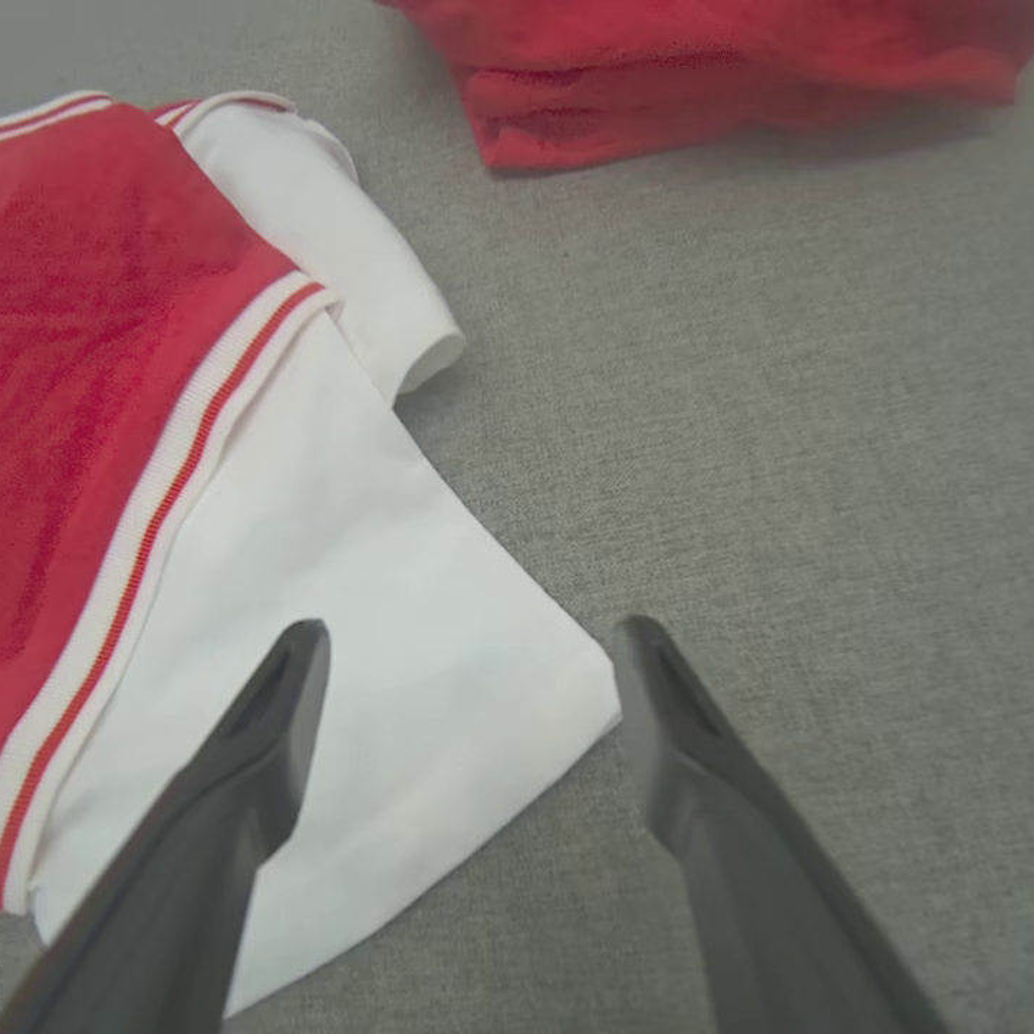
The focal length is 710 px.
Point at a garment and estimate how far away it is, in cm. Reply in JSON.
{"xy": [599, 81], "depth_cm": 18.4}
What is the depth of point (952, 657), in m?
0.13
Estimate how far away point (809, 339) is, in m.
0.16
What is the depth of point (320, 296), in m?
0.17
